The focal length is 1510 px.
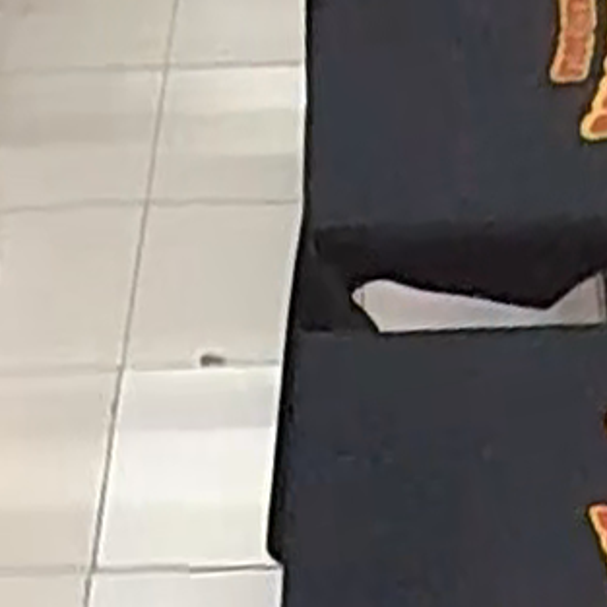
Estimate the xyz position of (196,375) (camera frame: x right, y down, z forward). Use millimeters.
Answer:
(-142, 97, 2042)

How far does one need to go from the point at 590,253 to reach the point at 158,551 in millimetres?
1144

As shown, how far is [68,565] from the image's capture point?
1938 millimetres

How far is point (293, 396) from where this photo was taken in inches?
31.70

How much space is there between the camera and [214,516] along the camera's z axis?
1912 mm

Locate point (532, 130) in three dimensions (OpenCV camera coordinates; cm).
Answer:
(13.5, -10.1, 89.8)

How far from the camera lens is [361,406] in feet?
2.596

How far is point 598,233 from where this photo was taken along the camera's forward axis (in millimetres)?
870

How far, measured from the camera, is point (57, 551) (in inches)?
76.96

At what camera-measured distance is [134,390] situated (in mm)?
2063

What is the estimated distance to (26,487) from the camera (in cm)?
204.1

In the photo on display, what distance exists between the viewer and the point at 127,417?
203.3 centimetres

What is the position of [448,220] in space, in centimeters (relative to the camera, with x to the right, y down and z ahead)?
(8.3, -4.8, 87.2)
